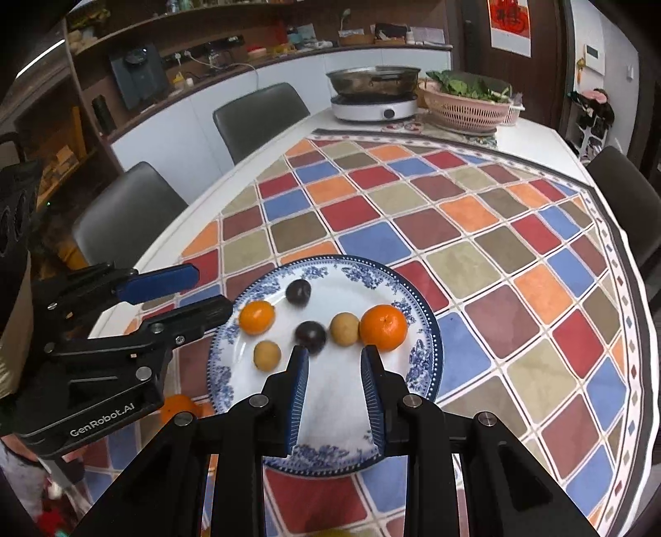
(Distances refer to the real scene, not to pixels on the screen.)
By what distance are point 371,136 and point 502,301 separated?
462 mm

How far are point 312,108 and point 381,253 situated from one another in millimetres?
1576

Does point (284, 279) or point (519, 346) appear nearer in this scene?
point (519, 346)

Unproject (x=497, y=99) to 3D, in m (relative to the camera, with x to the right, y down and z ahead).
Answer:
(0.396, -0.450, 0.397)

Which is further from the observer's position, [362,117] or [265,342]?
[362,117]

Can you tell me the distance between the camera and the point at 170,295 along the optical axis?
11.99 inches

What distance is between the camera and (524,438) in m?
0.140

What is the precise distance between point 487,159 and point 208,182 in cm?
104.7

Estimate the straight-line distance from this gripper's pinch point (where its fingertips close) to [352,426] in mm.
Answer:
90

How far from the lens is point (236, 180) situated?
18.83 inches

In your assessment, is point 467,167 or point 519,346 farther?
point 467,167

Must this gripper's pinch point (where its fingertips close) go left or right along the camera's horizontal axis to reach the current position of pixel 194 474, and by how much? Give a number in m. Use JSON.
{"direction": "left", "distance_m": 0.039}

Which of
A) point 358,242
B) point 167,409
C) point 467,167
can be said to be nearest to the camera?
point 167,409

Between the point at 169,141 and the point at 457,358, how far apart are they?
1.098m

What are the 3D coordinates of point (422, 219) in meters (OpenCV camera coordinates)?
(0.115, -0.085, 0.312)

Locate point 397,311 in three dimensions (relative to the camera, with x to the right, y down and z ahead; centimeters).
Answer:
(5.1, 2.2, 20.3)

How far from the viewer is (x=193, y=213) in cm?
43.2

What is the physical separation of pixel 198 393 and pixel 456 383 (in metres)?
0.244

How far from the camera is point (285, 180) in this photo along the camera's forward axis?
43.2 cm

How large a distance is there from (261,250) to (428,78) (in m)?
0.672

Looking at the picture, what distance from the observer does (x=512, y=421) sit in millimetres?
153

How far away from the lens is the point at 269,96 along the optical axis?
0.695 meters

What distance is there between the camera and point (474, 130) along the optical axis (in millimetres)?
452

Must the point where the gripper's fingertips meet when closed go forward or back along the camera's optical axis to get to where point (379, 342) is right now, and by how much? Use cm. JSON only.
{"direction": "forward", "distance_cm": 6.8}

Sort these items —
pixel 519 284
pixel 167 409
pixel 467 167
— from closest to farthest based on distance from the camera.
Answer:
pixel 167 409, pixel 519 284, pixel 467 167

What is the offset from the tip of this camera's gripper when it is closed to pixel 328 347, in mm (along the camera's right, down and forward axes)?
(-6, 20, 96)

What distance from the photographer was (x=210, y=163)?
929 millimetres
